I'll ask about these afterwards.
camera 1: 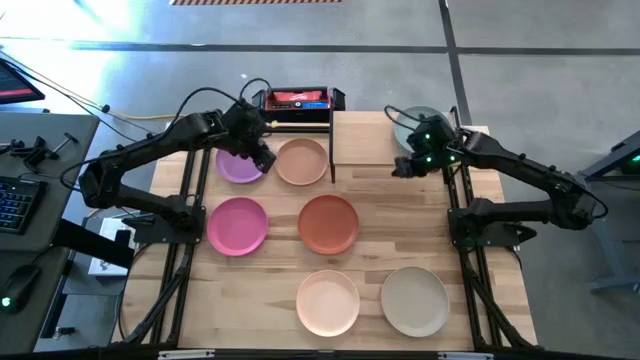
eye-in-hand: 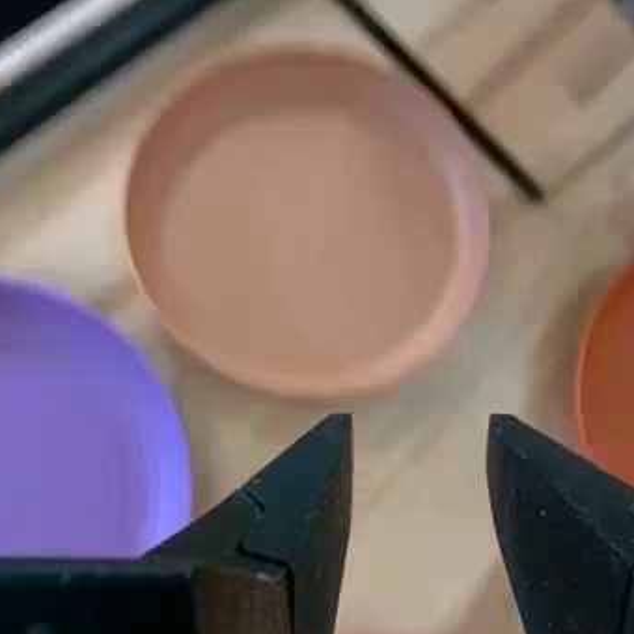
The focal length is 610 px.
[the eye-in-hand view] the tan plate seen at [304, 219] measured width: 7.5 inches
